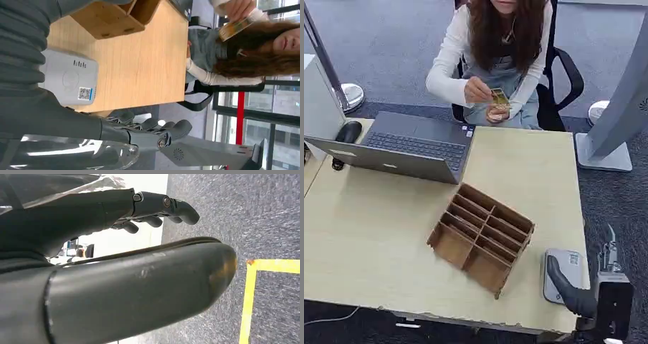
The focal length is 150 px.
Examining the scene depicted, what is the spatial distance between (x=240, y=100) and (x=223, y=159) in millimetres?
529

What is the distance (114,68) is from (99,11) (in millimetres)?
146

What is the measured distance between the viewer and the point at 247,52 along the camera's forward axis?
2.553 ft

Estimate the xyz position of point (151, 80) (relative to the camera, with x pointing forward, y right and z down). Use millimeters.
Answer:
(472, 3, -18)

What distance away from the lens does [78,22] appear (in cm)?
28.1

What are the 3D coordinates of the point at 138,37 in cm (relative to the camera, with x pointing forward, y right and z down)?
(41.9, -3.2, -13.2)

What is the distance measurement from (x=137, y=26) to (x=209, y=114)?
316.1cm

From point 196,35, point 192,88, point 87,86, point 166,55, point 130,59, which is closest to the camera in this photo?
point 87,86

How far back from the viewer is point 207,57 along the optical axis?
0.92m

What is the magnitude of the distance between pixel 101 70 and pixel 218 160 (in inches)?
39.53

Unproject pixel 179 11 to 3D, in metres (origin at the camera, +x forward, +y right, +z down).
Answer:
(0.570, 0.111, -0.279)

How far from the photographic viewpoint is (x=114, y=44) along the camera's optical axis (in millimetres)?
357

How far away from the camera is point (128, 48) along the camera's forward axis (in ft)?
1.28

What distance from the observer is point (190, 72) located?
967 mm

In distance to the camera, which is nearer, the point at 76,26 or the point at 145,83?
the point at 76,26

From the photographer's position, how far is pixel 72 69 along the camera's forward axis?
0.832ft

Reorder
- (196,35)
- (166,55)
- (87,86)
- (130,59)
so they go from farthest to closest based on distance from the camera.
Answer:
1. (196,35)
2. (166,55)
3. (130,59)
4. (87,86)

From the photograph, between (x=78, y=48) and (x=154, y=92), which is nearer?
(x=78, y=48)

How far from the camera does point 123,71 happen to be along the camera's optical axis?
15.03 inches

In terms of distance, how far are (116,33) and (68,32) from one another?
8.6 centimetres

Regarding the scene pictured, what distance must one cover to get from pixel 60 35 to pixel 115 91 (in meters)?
0.16

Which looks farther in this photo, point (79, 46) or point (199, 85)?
point (199, 85)

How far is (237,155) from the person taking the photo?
925mm
